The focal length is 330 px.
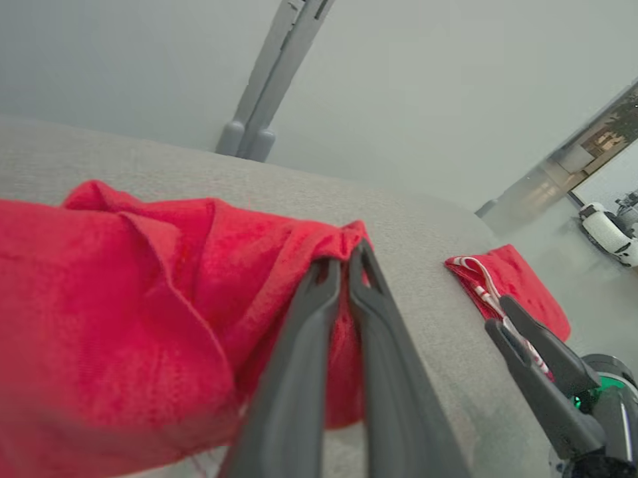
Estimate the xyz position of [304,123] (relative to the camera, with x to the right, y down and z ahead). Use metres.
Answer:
(-0.030, -0.243, 0.671)

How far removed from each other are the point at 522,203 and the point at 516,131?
2.343m

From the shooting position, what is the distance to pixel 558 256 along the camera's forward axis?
2519mm

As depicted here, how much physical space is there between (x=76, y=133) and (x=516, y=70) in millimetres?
862

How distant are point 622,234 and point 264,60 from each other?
11.107 feet

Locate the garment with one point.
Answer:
[108, 299]

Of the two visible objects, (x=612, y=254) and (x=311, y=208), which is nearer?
(x=311, y=208)

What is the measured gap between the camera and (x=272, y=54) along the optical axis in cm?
53.4

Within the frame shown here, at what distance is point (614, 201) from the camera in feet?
9.611

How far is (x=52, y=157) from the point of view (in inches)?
8.98

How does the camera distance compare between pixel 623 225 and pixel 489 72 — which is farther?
pixel 623 225

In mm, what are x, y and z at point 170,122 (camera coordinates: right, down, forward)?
(-263, -207, 573)

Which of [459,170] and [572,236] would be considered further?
[572,236]

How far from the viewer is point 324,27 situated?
1.712ft

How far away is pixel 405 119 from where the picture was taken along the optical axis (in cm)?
74.8

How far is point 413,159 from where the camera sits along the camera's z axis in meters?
0.876

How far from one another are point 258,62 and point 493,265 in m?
0.488

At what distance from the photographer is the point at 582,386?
0.204 metres
